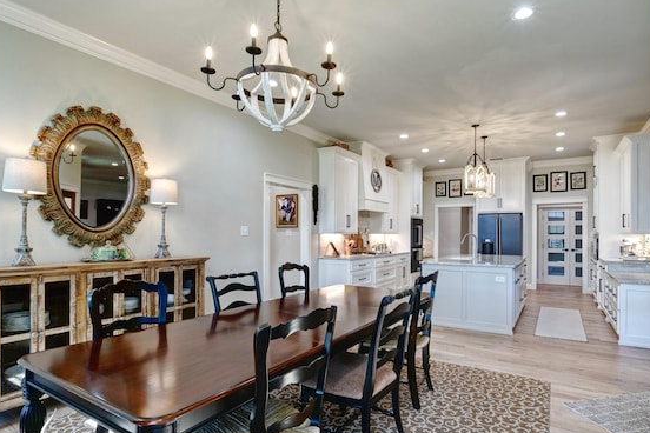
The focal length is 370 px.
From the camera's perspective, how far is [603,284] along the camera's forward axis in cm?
531

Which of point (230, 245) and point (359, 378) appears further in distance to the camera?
point (230, 245)

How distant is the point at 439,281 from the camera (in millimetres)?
4974

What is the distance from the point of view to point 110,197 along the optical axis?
3.24 meters

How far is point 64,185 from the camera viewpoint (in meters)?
2.98

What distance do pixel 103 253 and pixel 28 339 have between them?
2.47 ft

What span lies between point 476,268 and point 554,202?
4.23 meters

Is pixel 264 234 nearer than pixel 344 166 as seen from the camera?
Yes

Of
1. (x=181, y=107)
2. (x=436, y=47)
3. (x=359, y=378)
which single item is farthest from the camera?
(x=181, y=107)

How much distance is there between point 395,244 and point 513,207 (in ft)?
8.35

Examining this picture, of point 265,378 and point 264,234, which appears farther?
point 264,234

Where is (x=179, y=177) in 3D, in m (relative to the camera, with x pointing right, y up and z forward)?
(-1.45, 0.39, 3.76)

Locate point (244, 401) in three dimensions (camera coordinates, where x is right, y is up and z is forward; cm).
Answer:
(-29, -68, 133)

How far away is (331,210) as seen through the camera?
225 inches

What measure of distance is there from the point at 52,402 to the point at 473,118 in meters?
5.33

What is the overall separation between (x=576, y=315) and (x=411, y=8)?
519 centimetres

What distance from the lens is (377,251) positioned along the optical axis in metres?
7.15

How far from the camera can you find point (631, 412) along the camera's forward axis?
2.48 m

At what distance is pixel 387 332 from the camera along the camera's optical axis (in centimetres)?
201

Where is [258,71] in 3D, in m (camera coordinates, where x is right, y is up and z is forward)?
(-0.35, 0.78, 2.00)

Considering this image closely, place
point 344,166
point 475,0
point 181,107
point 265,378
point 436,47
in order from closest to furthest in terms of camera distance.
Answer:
point 265,378, point 475,0, point 436,47, point 181,107, point 344,166

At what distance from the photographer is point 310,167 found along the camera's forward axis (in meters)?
5.67

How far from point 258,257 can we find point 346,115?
223cm
